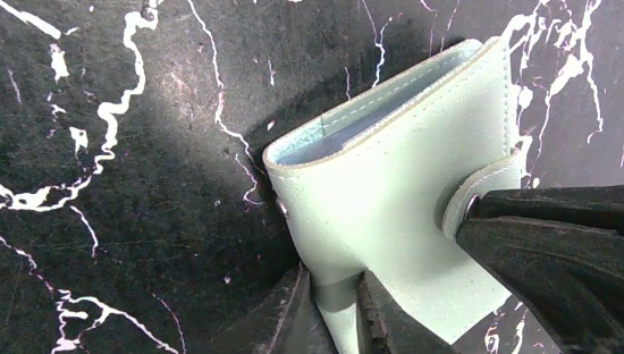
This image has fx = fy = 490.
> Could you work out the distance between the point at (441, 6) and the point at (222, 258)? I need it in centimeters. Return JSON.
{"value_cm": 9.2}
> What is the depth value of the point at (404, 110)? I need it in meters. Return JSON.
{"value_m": 0.125}
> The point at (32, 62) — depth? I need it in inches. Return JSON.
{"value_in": 3.7}
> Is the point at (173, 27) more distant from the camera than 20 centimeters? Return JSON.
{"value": false}
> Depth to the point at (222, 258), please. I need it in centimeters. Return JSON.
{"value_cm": 13.1}
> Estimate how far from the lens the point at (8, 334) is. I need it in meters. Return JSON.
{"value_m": 0.109}
